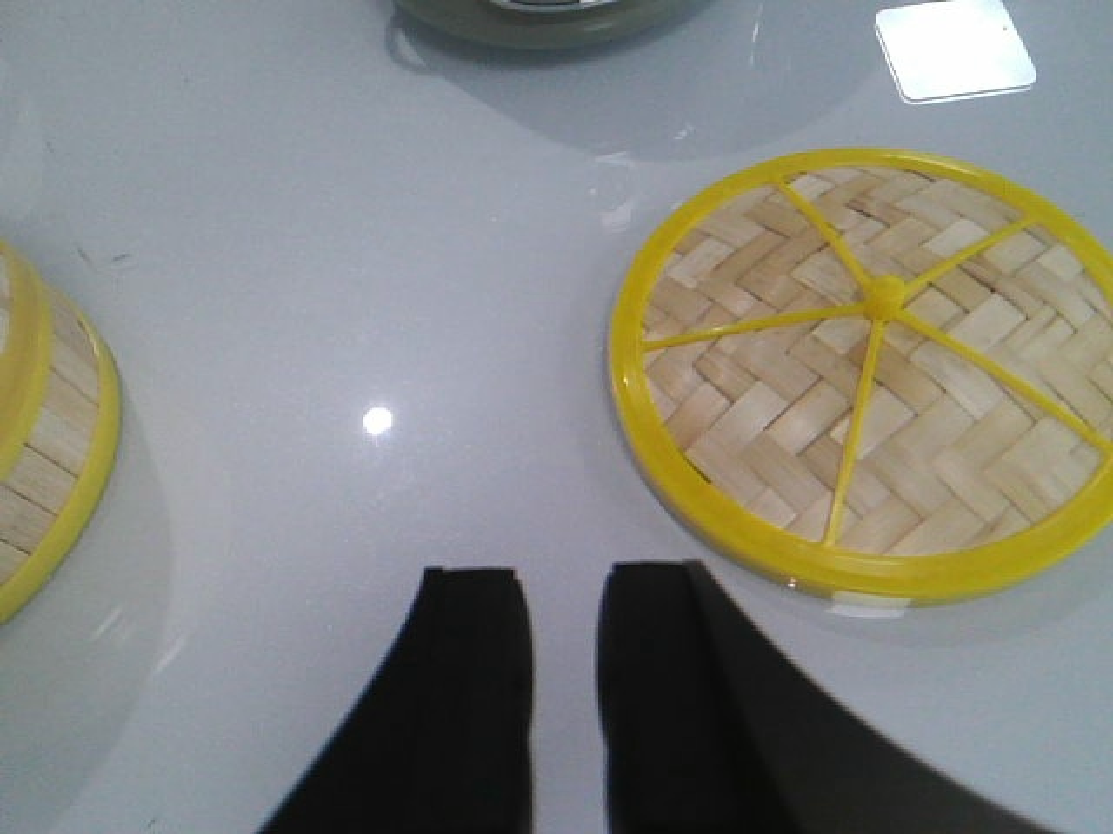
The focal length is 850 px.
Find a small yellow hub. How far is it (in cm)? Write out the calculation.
Location: (887, 294)
Opposite edges: (883, 319), (888, 274)
Size in pixels = √((888 − 883)² + (319 − 274)²) = 45 px
Physical size ≈ 1.8 cm
Distance = focal length × physical size / size in pixels = 850 × 1.8 / 45 = 34.0 cm
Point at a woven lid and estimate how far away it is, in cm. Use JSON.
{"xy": [863, 337], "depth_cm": 34.2}
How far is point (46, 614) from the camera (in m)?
0.362
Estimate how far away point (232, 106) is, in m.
0.506
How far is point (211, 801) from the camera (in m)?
0.319
